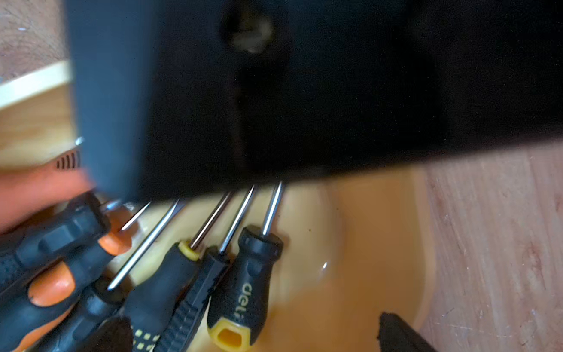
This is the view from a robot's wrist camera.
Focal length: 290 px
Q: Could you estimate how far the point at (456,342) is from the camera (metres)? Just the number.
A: 0.313
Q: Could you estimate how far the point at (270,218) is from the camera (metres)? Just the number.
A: 0.206
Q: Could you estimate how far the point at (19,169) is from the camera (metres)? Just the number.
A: 0.144
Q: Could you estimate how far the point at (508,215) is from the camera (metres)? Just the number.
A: 0.343
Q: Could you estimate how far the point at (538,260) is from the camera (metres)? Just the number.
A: 0.367
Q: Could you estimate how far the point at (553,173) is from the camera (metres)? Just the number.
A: 0.377
